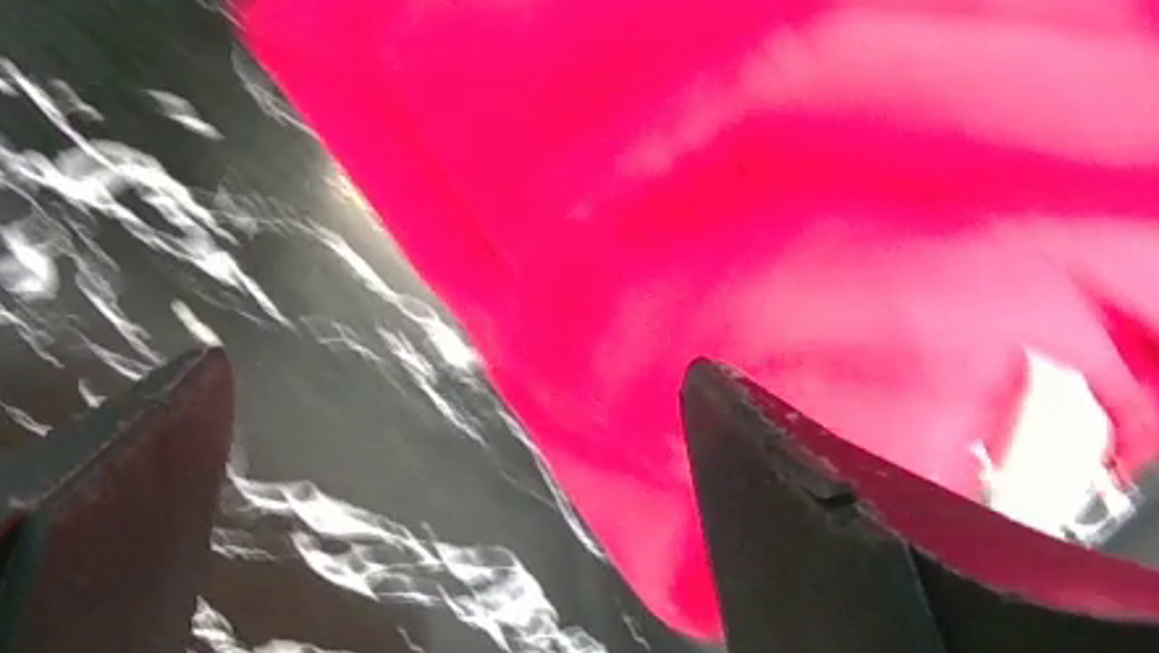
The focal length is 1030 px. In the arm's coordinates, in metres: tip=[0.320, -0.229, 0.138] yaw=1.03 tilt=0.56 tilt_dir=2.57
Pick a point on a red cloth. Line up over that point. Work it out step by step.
Red cloth: pixel (704, 40)
Going straight down, the gripper lands at: (452, 193)
Offset right in the image ≈ 0.054 m
Offset up in the image ≈ 0.040 m
Image right, in the arm's axes = (cos(yaw), sin(yaw)) = (cos(1.03), sin(1.03)) = (0.515, 0.857)
Image up, in the arm's axes = (-sin(yaw), cos(yaw)) = (-0.857, 0.515)
Move = offset right × image right + offset up × image up = 0.054 × (0.515, 0.857) + 0.040 × (-0.857, 0.515) = (-0.006, 0.067) m
Goal = tip + move = (0.320, -0.229) + (-0.006, 0.067) = (0.314, -0.162) m
Length of the move = √((-0.006)² + 0.067²) = 0.067 m
Lined up to begin with (within 0.02 m)? 0.067 ≥ 0.02, so no
